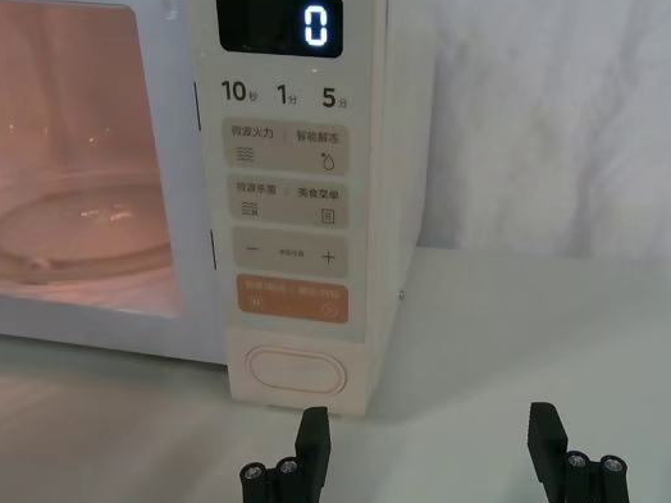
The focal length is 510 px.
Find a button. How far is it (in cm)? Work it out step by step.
Location: (293, 369)
Edge pixels: (244, 365), (346, 375)
Span in the image = sqrt((346 - 244)^2 + (375 - 365)^2) = 102 px
Actual span ≈ 5.8 cm
Distance from the camera = focal length * actual span / span in the image = 510 * 5.8 / 102 = 29.0 cm
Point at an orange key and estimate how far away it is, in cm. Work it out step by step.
Location: (293, 297)
Edge pixels: (237, 292), (347, 305)
Span in the image = sqrt((347 - 237)^2 + (305 - 292)^2) = 111 px
Actual span ≈ 5.9 cm
Distance from the camera = focal length * actual span / span in the image = 510 * 5.9 / 111 = 27.1 cm
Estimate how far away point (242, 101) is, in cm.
22.0
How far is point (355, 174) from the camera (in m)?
0.23
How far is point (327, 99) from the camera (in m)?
0.22
